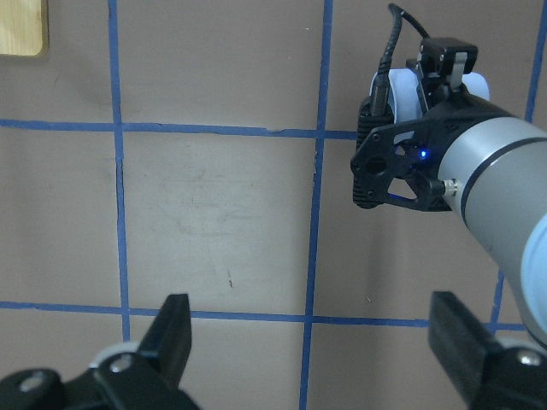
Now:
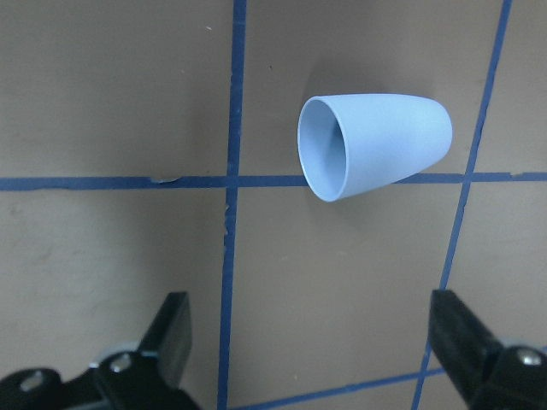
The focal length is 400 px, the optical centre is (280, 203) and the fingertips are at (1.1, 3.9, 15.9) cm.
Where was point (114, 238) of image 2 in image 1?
[241, 168]
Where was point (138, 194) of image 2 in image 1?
[258, 139]
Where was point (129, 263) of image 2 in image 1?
[249, 187]
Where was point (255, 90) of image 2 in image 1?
[337, 69]
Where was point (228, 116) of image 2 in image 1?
[318, 87]
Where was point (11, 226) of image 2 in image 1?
[184, 155]
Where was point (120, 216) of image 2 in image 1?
[246, 154]
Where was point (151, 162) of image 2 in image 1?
[268, 118]
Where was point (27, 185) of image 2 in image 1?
[194, 129]
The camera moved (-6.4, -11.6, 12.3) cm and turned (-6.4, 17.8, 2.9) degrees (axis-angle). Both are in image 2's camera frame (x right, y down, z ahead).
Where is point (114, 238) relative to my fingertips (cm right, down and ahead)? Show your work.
Match in image 1: (241, 168)
Lens distortion: small
With the camera's turn undone = (241, 168) rotated by (6.4, -17.8, -2.9) degrees = (102, 123)
Disparity in y = 123 − 238 = -115 px
Pixels from centre = 123 − 203 = -80 px
Depth = (focal length × move down − pixels from centre × move ahead) / disparity = (400 × (-11.6) − (-80) × 12.3) / (-115) = (-4640 − (-984)) / (-115) = -3656 / (-115) = 31.8 cm
Right of the camera = (x − centre x) × depth / focal length = (114 − 280) × 31.8 / 400 = -13.2 cm
Down from the camera = (y − centre y) × depth / focal length = (238 − 203) × 31.8 / 400 = 2.8 cm
From the fingertips = (right, down, depth) − fingertips = (-13.2, 2.8, 31.8) − (1.1, 3.9, 15.9) = (-14.3, -1.1, 15.9) cm
Between the fingers? no
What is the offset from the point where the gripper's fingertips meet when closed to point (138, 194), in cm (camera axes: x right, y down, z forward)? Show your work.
Match in image 1: (258, 139)
Lens distortion: small
With the camera's turn undone = (258, 139) rotated by (6.4, -17.8, -2.9) degrees = (120, 90)
Disparity in y = 90 − 194 = -104 px
Pixels from centre = 90 − 203 = -113 px
Depth = (focal length × move down − pixels from centre × move ahead) / disparity = (400 × (-11.6) − (-113) × 12.3) / (-104) = (-4640 − (-1389.9)) / (-104) = -3250.1 / (-104) = 31.3 cm
Right of the camera = (x − centre x) × depth / focal length = (138 − 280) × 31.3 / 400 = -11.1 cm
Down from the camera = (y − centre y) × depth / focal length = (194 − 203) × 31.3 / 400 = -0.7 cm
From the fingertips = (right, down, depth) − fingertips = (-11.1, -0.7, 31.3) − (1.1, 3.9, 15.9) = (-12.2, -4.6, 15.4) cm
Between the fingers? no
